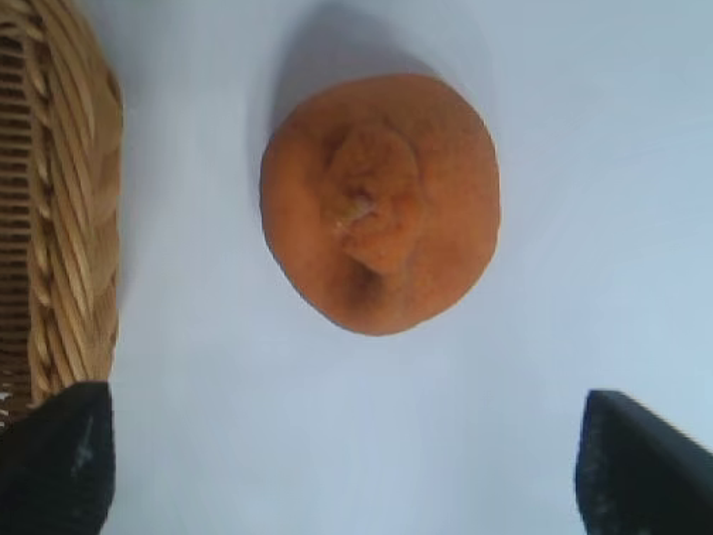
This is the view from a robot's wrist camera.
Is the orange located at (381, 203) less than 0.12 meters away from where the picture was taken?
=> nope
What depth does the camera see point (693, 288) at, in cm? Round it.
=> ~27 centimeters
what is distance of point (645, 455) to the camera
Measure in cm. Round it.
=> ~10 centimeters
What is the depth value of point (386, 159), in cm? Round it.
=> ~19 centimeters
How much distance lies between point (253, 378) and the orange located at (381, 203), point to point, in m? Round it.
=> ~0.12 meters
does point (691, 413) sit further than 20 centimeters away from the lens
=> yep
